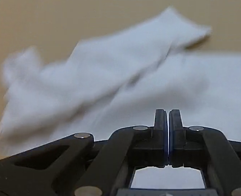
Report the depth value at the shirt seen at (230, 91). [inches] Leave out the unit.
12.5
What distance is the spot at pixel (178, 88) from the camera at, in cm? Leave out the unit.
32.1
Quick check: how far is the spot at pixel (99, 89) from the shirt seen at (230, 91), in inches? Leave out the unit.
6.4
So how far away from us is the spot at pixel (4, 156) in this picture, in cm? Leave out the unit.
29.0
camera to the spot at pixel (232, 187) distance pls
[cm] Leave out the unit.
6.5
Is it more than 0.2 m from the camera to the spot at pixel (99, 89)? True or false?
true
